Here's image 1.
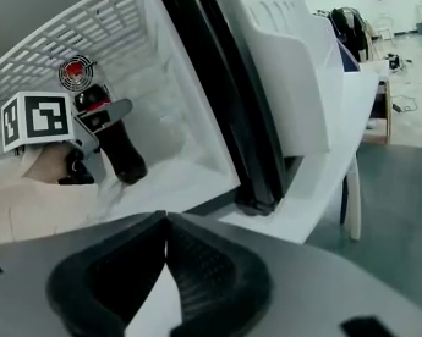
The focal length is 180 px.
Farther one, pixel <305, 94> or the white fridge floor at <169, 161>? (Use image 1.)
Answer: Of pixel <305, 94> and the white fridge floor at <169, 161>, the one with the larger depth is the white fridge floor at <169, 161>.
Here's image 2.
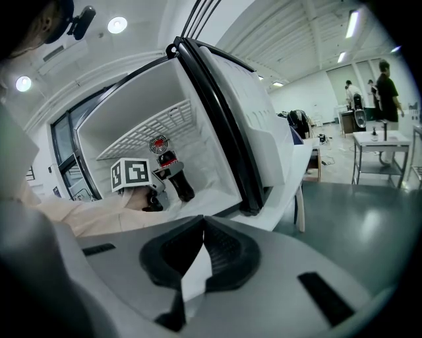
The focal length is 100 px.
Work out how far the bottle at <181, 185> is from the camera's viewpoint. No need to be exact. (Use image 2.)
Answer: Measured from the camera, the bottle at <181, 185> is 347 mm away.
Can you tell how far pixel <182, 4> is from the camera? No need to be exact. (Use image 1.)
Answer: Relative to the camera, pixel <182, 4> sits at a depth of 121 mm.
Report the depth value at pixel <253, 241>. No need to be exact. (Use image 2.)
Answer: By my estimate, pixel <253, 241> is 54 mm from the camera.
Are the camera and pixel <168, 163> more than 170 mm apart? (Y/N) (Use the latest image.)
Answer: Y
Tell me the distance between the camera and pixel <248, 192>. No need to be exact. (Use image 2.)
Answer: Measured from the camera, pixel <248, 192> is 217 mm away.
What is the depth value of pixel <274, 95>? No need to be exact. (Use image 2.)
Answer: From where the picture was taken, pixel <274, 95> is about 3555 mm away.
